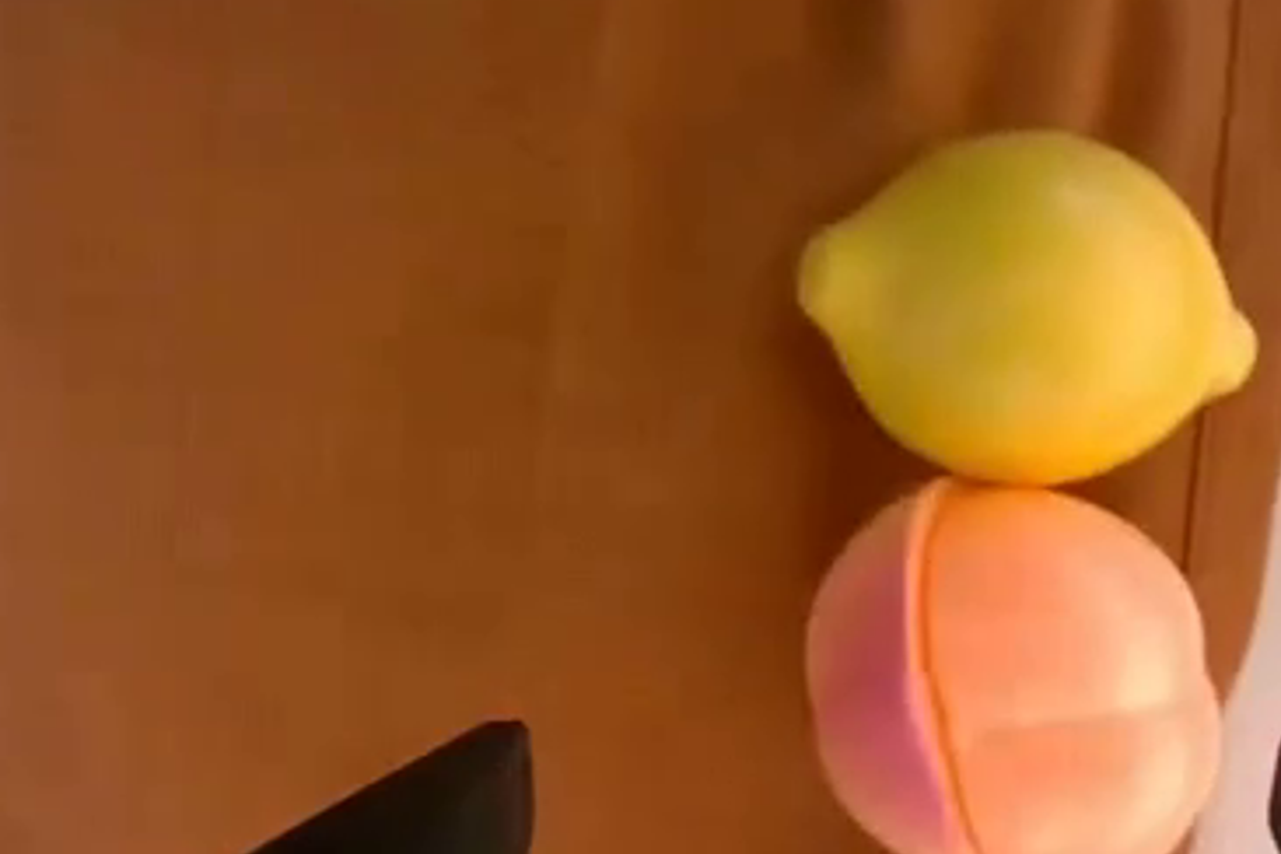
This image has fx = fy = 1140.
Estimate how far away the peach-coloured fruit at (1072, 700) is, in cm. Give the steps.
True span ≈ 5.3 cm
Opposite edges: (806, 675), (1217, 715)
Apparent span = √((1217 − 806)² + (715 − 675)²) = 413 px
Depth = focal length × true span / apparent span = 1140 × 5.3 / 413 = 14.6 cm
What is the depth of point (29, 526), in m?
0.148
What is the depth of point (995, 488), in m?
0.147
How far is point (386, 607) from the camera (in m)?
0.155
